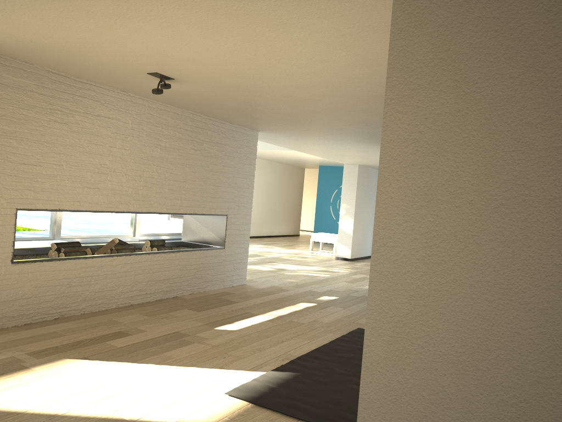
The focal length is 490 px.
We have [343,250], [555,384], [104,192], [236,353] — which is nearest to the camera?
[555,384]

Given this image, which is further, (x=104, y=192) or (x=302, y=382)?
(x=104, y=192)

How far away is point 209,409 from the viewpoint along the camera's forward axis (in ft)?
8.25

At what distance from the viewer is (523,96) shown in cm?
140

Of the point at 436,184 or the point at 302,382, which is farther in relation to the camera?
the point at 302,382

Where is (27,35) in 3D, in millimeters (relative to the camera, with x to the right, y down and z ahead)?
(-1510, -1005, 2902)

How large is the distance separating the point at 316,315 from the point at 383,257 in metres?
3.36

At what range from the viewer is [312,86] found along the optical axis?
3.57 m

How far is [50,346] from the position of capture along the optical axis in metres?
3.26

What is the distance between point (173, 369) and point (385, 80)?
230 cm

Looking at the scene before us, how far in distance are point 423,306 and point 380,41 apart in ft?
4.92

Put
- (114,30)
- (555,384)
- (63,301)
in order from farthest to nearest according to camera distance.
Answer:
(63,301) > (114,30) > (555,384)

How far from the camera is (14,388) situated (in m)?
2.57

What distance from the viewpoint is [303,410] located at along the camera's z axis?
101 inches

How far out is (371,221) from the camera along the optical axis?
10646 mm

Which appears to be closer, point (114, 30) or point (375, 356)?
point (375, 356)

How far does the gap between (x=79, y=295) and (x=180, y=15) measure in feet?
8.89

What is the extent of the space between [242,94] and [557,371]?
3234 millimetres

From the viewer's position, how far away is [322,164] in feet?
43.9

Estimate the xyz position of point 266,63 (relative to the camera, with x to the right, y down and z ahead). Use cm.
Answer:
(-9, -89, 306)

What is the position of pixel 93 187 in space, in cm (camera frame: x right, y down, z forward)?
(-160, -14, 413)

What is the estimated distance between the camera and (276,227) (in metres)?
14.5

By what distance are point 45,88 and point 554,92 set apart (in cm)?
350
